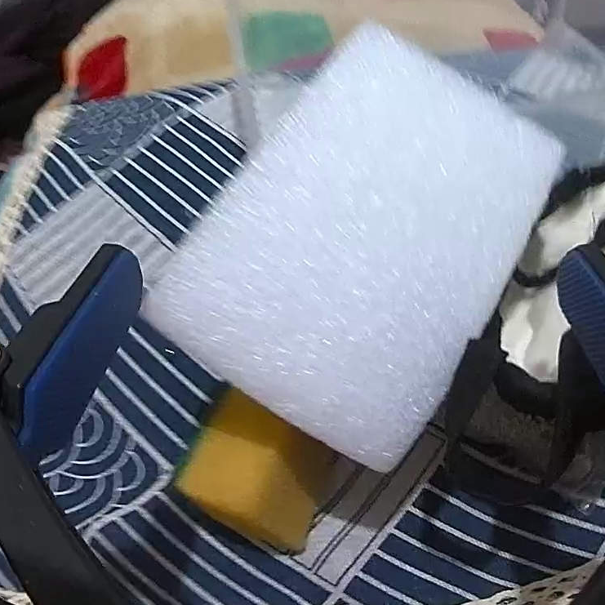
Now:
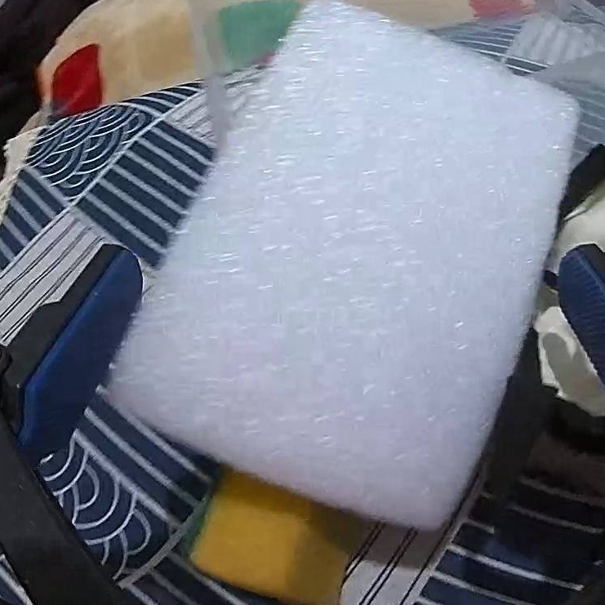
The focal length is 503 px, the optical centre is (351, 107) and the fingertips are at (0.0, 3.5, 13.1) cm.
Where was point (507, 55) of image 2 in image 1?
[510, 85]
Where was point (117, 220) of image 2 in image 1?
[142, 197]
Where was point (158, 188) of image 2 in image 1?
[182, 173]
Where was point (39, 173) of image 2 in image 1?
[70, 149]
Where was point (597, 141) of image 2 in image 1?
[574, 165]
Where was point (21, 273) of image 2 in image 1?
[47, 236]
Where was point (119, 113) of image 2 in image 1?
[147, 101]
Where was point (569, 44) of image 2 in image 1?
[568, 79]
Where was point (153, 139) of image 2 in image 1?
[180, 128]
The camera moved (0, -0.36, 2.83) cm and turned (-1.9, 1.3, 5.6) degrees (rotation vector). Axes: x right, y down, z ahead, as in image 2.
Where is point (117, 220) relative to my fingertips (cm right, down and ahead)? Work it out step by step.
Same point in image 1: (142, 197)
Lens distortion: too large to triangulate
Estimated depth: about 21.5 cm
Right of the camera: about -11.0 cm
Down from the camera: about 5.4 cm
From the fingertips = (right, down, depth) - fingertips = (-11.0, 5.4, 21.5) - (0.0, 3.5, 13.1) = (-11.0, 1.9, 8.4) cm
Between the fingers? no
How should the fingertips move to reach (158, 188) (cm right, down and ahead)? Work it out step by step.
Same point in image 1: (182, 173)
Lens distortion: too large to triangulate
Estimated depth: about 23.0 cm
Right of the camera: about -9.4 cm
Down from the camera: about 3.9 cm
From the fingertips = (right, down, depth) - fingertips = (-9.4, 3.9, 23.0) - (0.0, 3.5, 13.1) = (-9.4, 0.4, 9.9) cm
Between the fingers? no
